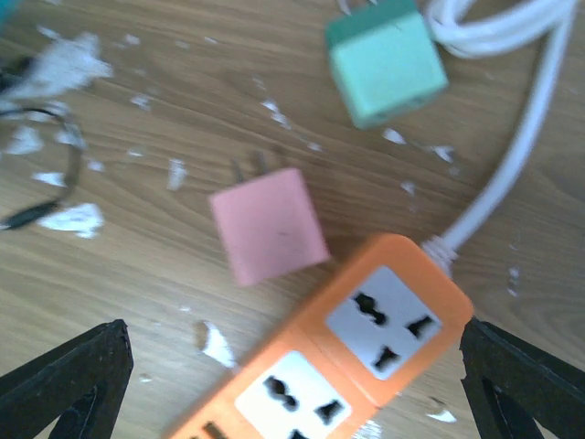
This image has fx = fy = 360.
Euclidean the green plug located at [385, 61]–the red cube adapter located at [267, 223] - 8.4 centimetres
width of the red cube adapter located at [267, 223] - 4.1 centimetres
the orange power strip located at [372, 329] distance to camera - 14.1 centimetres
